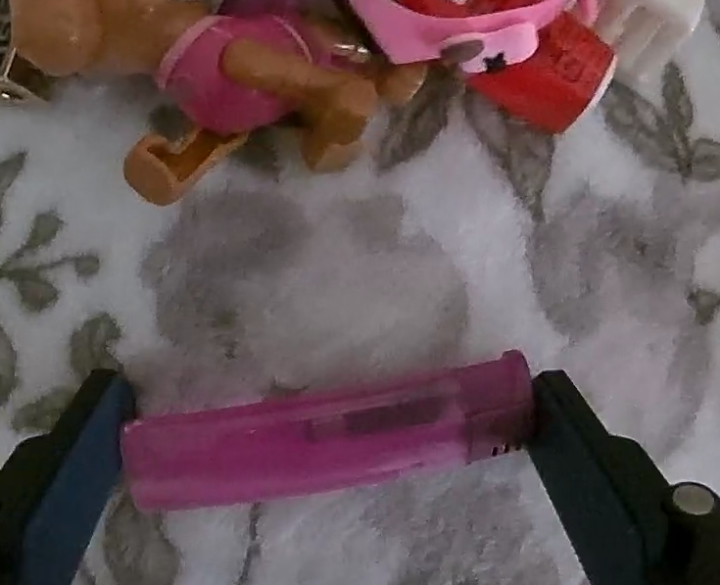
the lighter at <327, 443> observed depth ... 111 mm
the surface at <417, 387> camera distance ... 114 mm
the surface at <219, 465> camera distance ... 109 mm
